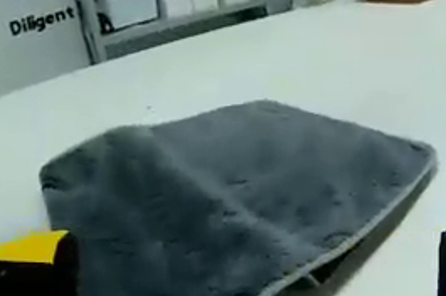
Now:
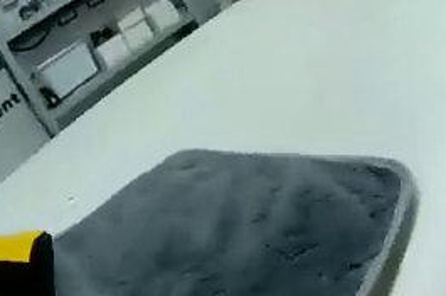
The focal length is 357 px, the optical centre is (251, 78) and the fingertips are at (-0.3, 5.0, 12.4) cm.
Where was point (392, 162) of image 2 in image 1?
[426, 145]
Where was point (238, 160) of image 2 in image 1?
[312, 117]
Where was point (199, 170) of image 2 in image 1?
[282, 115]
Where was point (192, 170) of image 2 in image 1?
[276, 114]
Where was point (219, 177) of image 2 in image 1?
[297, 123]
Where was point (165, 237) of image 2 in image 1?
[257, 146]
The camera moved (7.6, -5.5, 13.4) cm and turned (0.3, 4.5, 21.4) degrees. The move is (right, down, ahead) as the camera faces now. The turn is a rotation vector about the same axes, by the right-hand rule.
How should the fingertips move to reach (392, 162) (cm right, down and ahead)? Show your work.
Same point in image 1: (426, 145)
Lens distortion: too large to triangulate
Depth by eye ≈ 23.2 cm
Right of the camera ≈ 9.9 cm
Down from the camera ≈ 5.9 cm
Offset = (right, down, depth) - fingertips = (9.9, 5.9, 23.2) - (-0.3, 5.0, 12.4) = (10.2, 0.9, 10.8) cm
Between the fingers? no
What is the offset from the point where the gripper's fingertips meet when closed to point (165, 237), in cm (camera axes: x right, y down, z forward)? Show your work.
Same point in image 1: (257, 146)
Lens distortion: too large to triangulate
Depth by eye ≈ 28.2 cm
Right of the camera ≈ -7.5 cm
Down from the camera ≈ 13.8 cm
Offset = (right, down, depth) - fingertips = (-7.5, 13.8, 28.2) - (-0.3, 5.0, 12.4) = (-7.2, 8.8, 15.8) cm
Between the fingers? no
